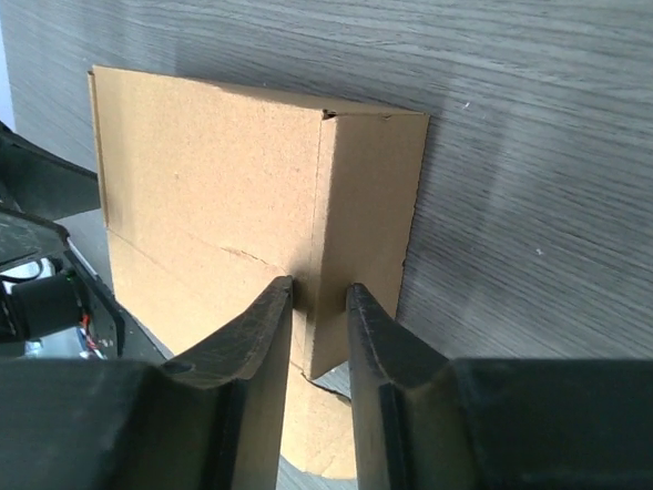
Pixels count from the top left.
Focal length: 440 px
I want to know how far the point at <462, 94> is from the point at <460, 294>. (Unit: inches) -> It comes to 2.8 in.
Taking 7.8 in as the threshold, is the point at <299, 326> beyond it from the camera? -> Nope.
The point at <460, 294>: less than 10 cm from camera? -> Nope.
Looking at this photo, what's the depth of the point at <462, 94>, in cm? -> The point at <462, 94> sits about 14.3 cm away.
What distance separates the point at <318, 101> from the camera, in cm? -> Estimated at 15.5 cm.
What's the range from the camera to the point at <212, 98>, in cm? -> It's 15.4 cm away.
